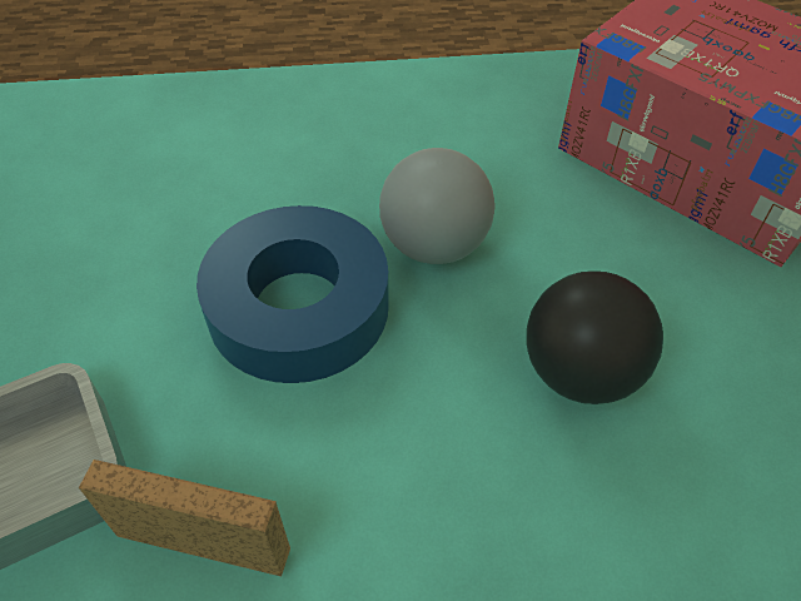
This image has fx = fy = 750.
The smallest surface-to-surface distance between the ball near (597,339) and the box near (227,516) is 9.1 centimetres.
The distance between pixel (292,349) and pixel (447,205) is 7.2 centimetres.
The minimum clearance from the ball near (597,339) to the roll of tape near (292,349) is 4.9 centimetres.
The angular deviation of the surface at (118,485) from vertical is 90°.
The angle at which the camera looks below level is 52°.
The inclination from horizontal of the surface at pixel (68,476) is 0°.
